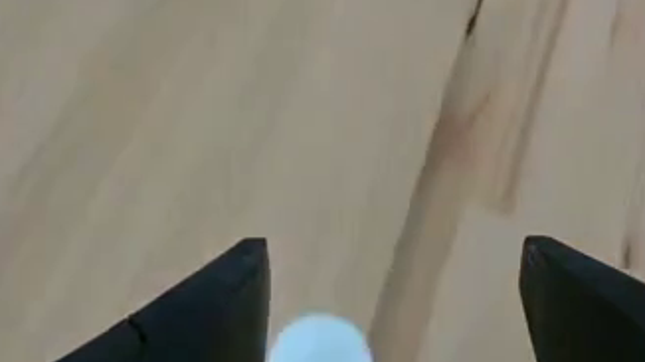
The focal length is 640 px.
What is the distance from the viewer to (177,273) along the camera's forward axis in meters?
0.230

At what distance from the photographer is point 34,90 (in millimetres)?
253

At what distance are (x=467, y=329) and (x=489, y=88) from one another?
0.113 m

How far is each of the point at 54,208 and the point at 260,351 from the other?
0.168 metres

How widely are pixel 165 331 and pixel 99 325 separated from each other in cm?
16.7

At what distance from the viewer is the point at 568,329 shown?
0.088 meters

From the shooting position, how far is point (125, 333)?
0.236 feet

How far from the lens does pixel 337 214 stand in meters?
0.237

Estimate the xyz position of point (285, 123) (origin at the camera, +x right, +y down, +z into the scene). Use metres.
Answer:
(-0.014, -0.022, 0.248)

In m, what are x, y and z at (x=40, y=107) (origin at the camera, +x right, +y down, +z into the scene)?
(-0.110, -0.029, 0.250)

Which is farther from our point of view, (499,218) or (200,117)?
(499,218)

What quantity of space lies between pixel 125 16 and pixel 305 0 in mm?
74

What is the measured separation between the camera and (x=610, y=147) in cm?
29.3

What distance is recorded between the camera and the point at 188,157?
0.244 metres

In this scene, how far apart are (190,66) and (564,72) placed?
177 mm

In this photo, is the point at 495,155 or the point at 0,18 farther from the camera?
the point at 495,155

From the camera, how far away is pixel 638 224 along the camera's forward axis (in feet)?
0.921

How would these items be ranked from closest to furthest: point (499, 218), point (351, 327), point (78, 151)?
1. point (351, 327)
2. point (78, 151)
3. point (499, 218)

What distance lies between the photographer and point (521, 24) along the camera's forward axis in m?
0.313

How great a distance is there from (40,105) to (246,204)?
0.091m

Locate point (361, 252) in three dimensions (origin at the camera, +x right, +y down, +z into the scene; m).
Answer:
(0.014, 0.026, 0.233)

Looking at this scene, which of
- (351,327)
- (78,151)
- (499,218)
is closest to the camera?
(351,327)

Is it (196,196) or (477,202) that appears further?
(477,202)
